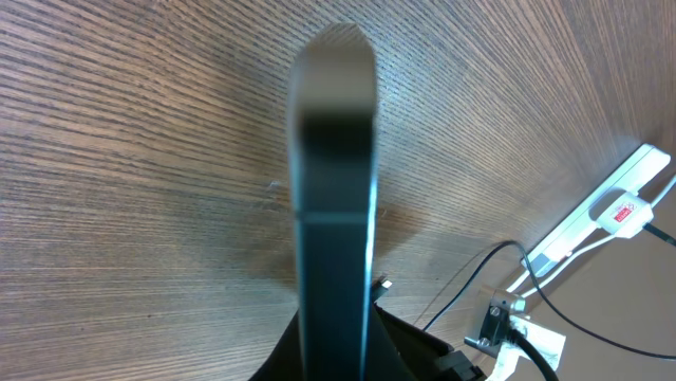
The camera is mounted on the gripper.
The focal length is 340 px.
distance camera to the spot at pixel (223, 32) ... 10.9 cm
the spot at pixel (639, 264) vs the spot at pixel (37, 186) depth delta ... 58.0 cm
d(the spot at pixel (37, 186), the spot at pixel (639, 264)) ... 93.0 cm
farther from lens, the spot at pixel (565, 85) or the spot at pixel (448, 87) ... the spot at pixel (565, 85)
